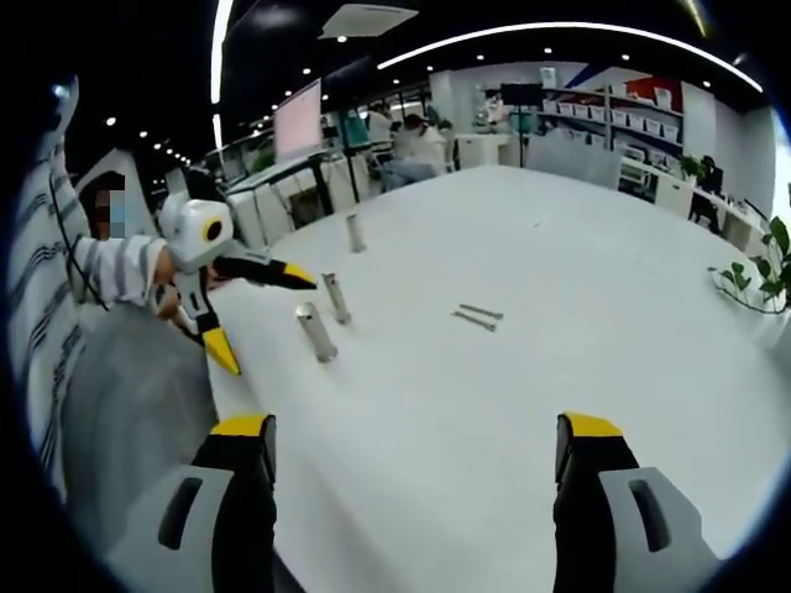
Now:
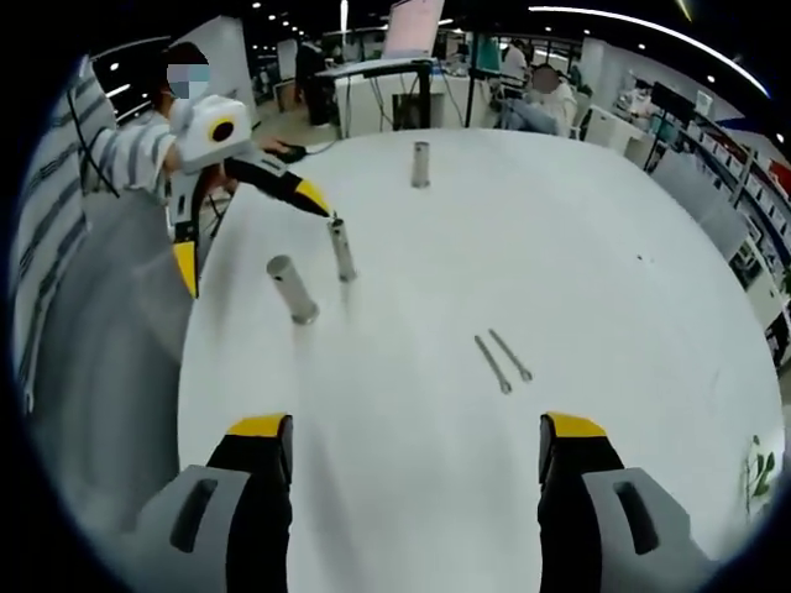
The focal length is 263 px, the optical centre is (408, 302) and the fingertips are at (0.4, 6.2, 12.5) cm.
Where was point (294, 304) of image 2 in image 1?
[319, 346]
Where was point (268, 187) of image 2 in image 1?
[258, 276]
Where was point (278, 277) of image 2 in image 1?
[309, 316]
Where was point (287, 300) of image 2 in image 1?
[313, 344]
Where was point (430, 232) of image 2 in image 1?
[386, 274]
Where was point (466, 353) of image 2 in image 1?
[453, 323]
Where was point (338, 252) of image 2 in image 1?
[335, 301]
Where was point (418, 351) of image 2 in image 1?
[422, 336]
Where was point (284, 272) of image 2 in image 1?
[312, 311]
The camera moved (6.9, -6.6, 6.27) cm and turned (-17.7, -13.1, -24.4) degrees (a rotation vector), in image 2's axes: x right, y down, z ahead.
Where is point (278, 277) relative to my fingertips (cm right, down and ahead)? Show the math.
Match in image 1: (309, 316)
Lens distortion: small
With the camera's turn undone = (309, 316) rotated by (17.7, 13.1, 24.4) degrees = (389, 207)
Parallax in x = 389 - 278 = 111 px
Pixels from centre = 389 - 408 = -19 px
Depth = (focal length * move right - pixels from centre * move ahead) / parallax = (263 * 6.9 - (-19) * 6.27) / 111 = (1814.7 - (-119.13)) / 111 = 1933.83 / 111 = 17.4 cm
Right of the camera ~ -9.4 cm
Down from the camera ~ -1.8 cm
Offset = (right, down, depth) - fingertips = (-9.4, -1.8, 17.4) - (0.4, 6.2, 12.5) = (-9.8, -8.0, 4.9) cm
Is that point where the fingertips would close? no
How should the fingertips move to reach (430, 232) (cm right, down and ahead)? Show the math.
Match in image 1: (386, 274)
Lens distortion: small
With the camera's turn undone = (386, 274) rotated by (17.7, 13.1, 24.4) degrees = (479, 193)
Parallax in x = 479 - 430 = 49 px
Pixels from centre = 479 - 408 = 71 px
Depth = (focal length * move right - pixels from centre * move ahead) / parallax = (263 * 6.9 - 71 * 6.27) / 49 = (1814.7 - 445.17) / 49 = 1369.53 / 49 = 27.9 cm
Right of the camera ~ 2.5 cm
Down from the camera ~ -7.6 cm
Offset = (right, down, depth) - fingertips = (2.5, -7.6, 27.9) - (0.4, 6.2, 12.5) = (2.1, -13.8, 15.4) cm
Is that point where the fingertips would close? no
